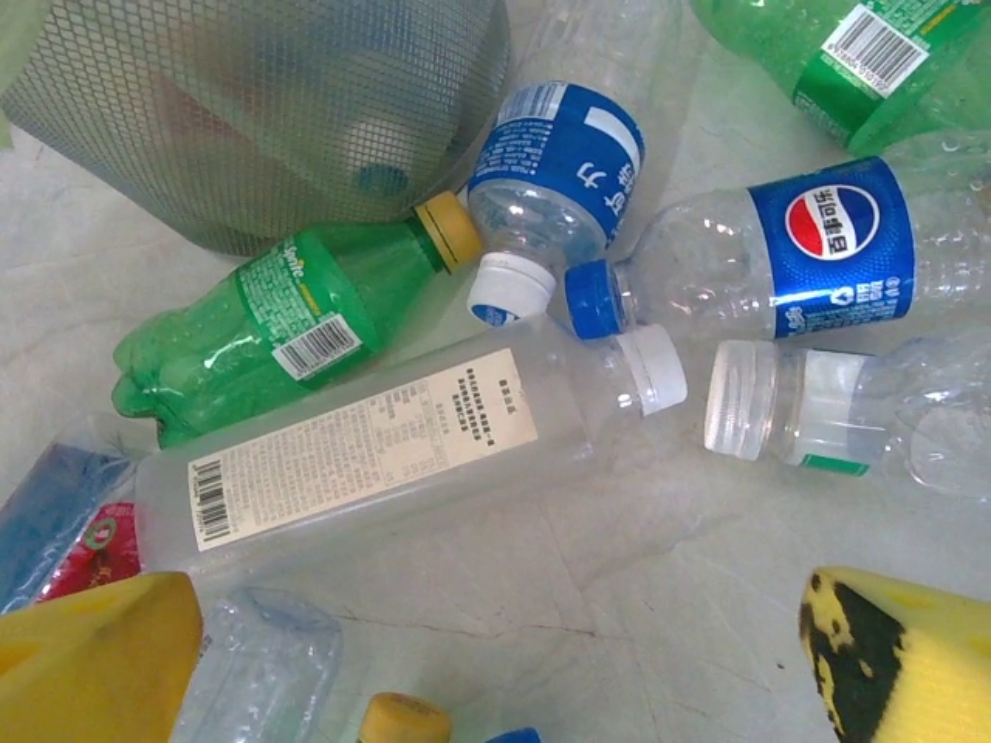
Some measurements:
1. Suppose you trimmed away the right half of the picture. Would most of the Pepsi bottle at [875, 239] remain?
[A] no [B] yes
[A] no
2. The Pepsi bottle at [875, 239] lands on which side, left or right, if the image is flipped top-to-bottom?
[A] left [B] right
[B] right
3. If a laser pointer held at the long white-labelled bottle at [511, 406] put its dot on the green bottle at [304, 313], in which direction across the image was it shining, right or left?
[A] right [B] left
[B] left
